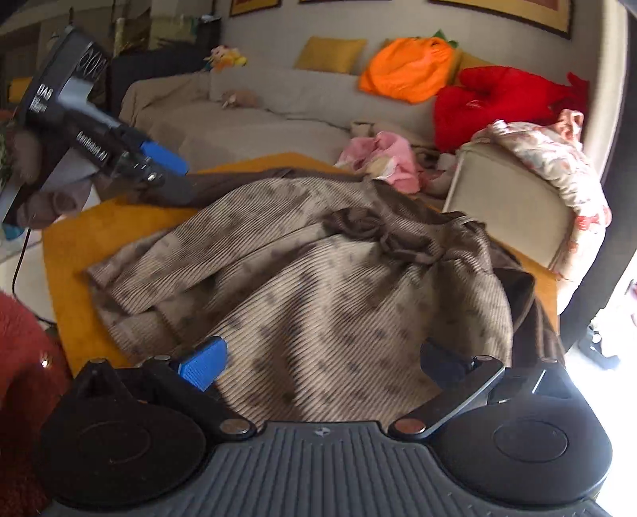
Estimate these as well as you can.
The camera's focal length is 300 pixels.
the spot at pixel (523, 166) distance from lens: 15.7 in
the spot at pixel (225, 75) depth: 69.4 in
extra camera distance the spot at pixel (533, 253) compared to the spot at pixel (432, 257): 5.3 in
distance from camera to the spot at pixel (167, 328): 8.1 in
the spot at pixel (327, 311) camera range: 9.4 in
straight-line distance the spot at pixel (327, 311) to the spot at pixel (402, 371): 3.0 in
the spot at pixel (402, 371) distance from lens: 8.0 in
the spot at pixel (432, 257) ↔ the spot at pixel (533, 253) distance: 11.5 in
